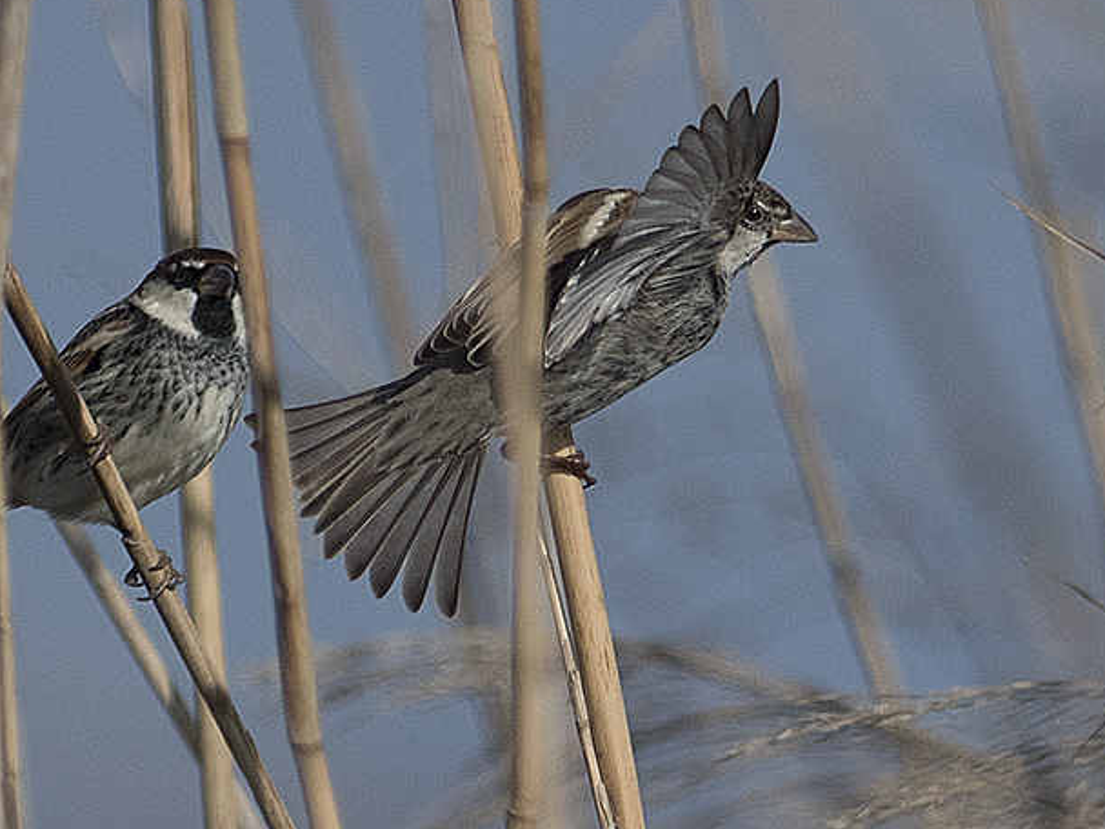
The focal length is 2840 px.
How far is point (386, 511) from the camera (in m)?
0.71
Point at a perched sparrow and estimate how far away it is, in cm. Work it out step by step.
Location: (587, 351)
Edges: (324, 542), (778, 119)
Apparent size = √((778 − 324)² + (542 − 119)²) = 621 px
Real size ≈ 14.5 cm
Depth = focal length × real size / apparent size = 2840 × 14.5 / 621 = 66.3 cm
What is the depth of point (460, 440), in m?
0.71
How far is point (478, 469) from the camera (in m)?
0.71
